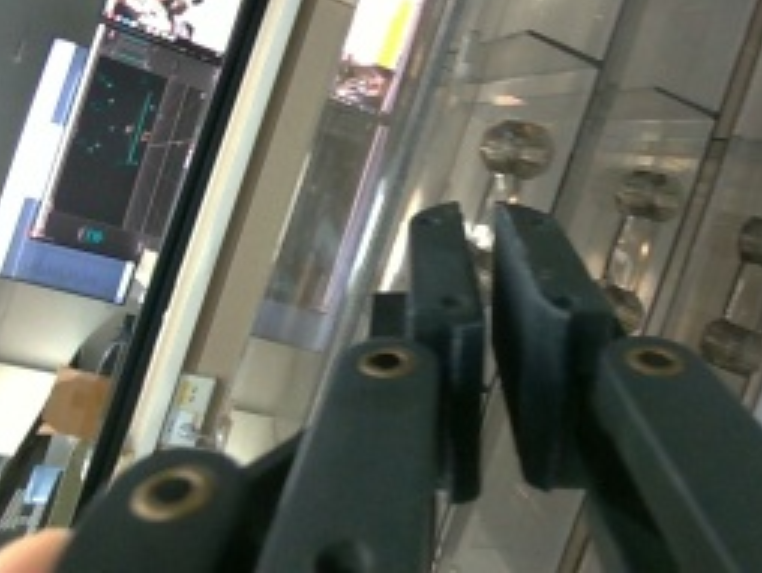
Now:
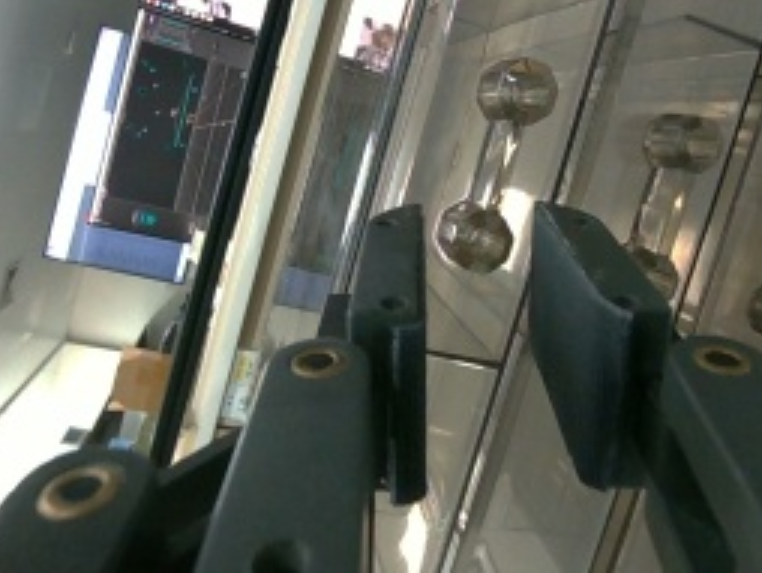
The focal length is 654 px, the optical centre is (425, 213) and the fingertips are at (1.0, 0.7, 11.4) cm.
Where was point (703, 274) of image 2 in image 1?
[662, 310]
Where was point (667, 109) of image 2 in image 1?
[637, 165]
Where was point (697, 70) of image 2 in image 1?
[663, 131]
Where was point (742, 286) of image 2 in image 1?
[695, 322]
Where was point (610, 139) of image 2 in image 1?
[587, 189]
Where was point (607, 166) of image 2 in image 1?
[584, 212]
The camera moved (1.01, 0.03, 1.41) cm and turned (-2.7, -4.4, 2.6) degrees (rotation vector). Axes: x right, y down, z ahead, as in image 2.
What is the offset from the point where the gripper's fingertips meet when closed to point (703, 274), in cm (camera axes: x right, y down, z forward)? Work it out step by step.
Match in image 1: (662, 310)
Lens distortion: small
Without the rotation = (662, 310) rotated by (2.7, 4.4, -2.6) degrees = (723, 269)
Shift in x = 723 - 703 = 20 px
Pixels from centre = 723 - 425 = 298 px
Depth = (focal length * move right - pixels from centre * move ahead) / shift = (654 * 1.01 - 298 * 1.41) / 20 = (660.54 - 420.18) / 20 = 240.36 / 20 = 12.0 cm
Right of the camera = (x - centre x) * depth / focal length = (703 - 425) * 12.0 / 654 = 5.1 cm
Down from the camera = (y - centre y) * depth / focal length = (274 - 213) * 12.0 / 654 = 1.1 cm
Offset = (right, down, depth) - fingertips = (5.1, 1.1, 12.0) - (1.0, 0.7, 11.4) = (4.1, 0.4, 0.6) cm
Would the fingertips close on that exact spot? maybe
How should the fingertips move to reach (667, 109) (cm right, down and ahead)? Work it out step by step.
Match in image 1: (637, 165)
Lens distortion: small
Without the rotation = (637, 165) rotated by (2.7, 4.4, -2.6) degrees = (692, 121)
Shift in x = 692 - 667 = 25 px
Pixels from centre = 692 - 425 = 267 px
Depth = (focal length * move right - pixels from centre * move ahead) / shift = (654 * 1.01 - 267 * 1.41) / 25 = (660.54 - 376.47) / 25 = 284.07 / 25 = 11.4 cm
Right of the camera = (x - centre x) * depth / focal length = (667 - 425) * 11.4 / 654 = 4.2 cm
Down from the camera = (y - centre y) * depth / focal length = (109 - 213) * 11.4 / 654 = -1.8 cm
Offset = (right, down, depth) - fingertips = (4.2, -1.8, 11.4) - (1.0, 0.7, 11.4) = (3.2, -2.5, 0.0) cm
Would the fingertips close on that exact spot? no
